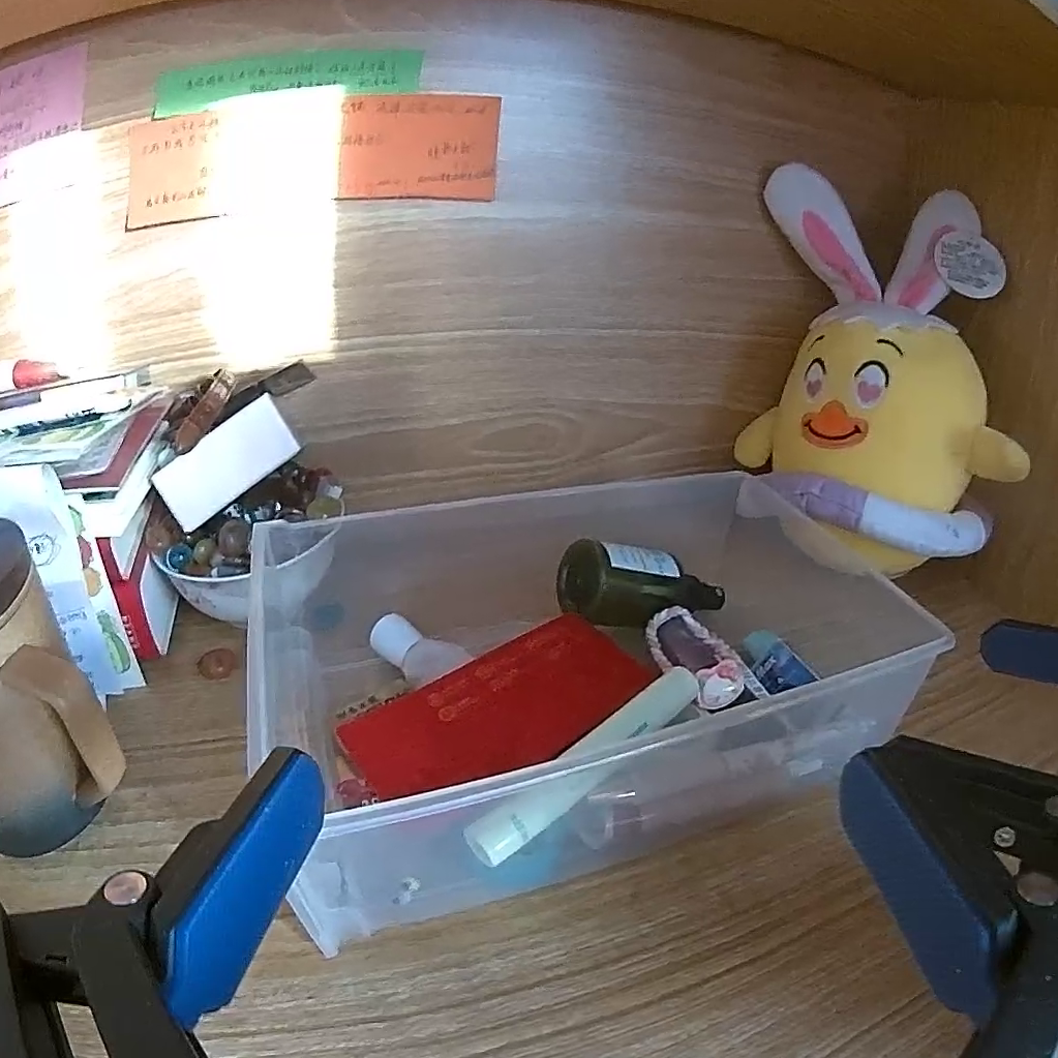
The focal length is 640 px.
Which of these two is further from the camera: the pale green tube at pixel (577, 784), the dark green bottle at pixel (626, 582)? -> The dark green bottle.
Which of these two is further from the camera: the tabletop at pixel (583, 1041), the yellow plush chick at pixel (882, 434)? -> The yellow plush chick.
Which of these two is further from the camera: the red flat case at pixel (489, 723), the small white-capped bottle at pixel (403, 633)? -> The small white-capped bottle.
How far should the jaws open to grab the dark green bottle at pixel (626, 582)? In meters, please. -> 0.040m.
